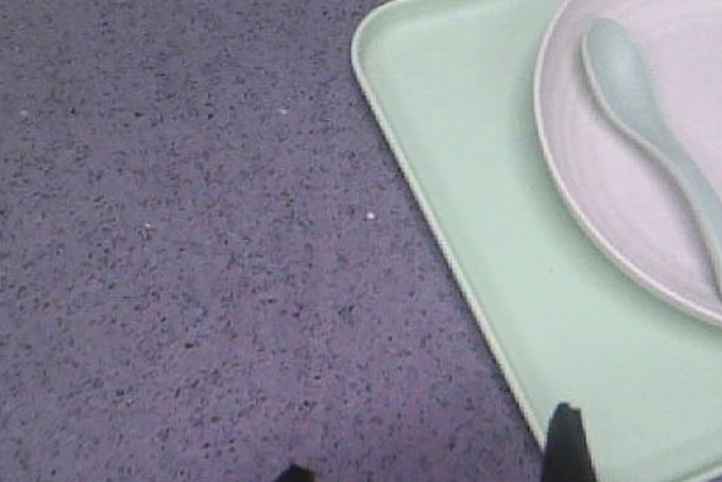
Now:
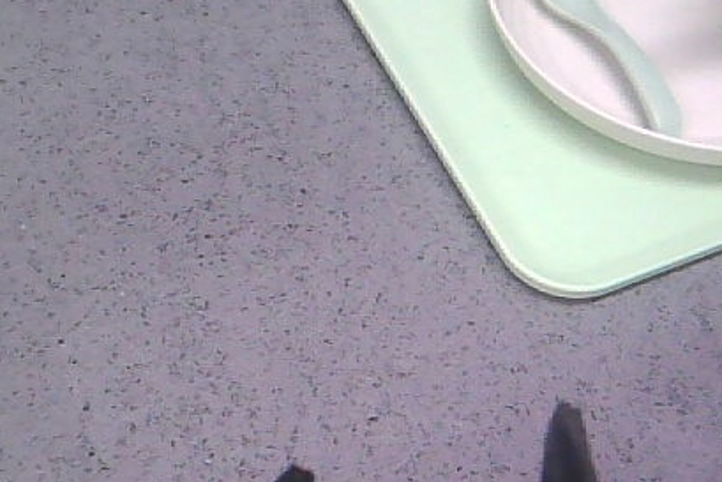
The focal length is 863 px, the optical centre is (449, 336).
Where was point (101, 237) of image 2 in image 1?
[97, 423]
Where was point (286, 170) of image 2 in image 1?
[304, 329]
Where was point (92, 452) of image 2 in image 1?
out of view
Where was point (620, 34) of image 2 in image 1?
[681, 153]
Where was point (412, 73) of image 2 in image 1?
[445, 199]
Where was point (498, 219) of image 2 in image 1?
[539, 398]
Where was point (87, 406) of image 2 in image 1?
out of view
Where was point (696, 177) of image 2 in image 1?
out of view
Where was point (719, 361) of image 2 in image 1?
out of view
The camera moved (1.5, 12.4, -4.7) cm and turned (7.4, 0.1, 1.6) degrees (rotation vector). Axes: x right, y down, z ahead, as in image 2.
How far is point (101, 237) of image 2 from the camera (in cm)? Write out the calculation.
In image 1: (97, 423)
Lens distortion: small
Without the rotation = (97, 423) rotated by (-7.4, -0.1, -1.6) degrees = (91, 548)
Parallax in y = 548 - 237 = 311 px
Pixels from centre = 548 - 336 = 212 px
Depth = (focal length × move down - pixels from centre × move ahead) / parallax = (863 × 12.4 - 212 × (-4.7)) / 311 = (10701.2 - (-996.4)) / 311 = 11697.6 / 311 = 37.6 cm
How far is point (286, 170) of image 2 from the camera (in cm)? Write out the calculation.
In image 1: (304, 329)
Lens distortion: small
Without the rotation = (304, 329) rotated by (-7.4, -0.1, -1.6) degrees = (303, 445)
Parallax in y = 445 - 170 = 275 px
Pixels from centre = 445 - 336 = 109 px
Depth = (focal length × move down - pixels from centre × move ahead) / parallax = (863 × 12.4 - 109 × (-4.7)) / 275 = (10701.2 - (-512.3)) / 275 = 11213.5 / 275 = 40.8 cm
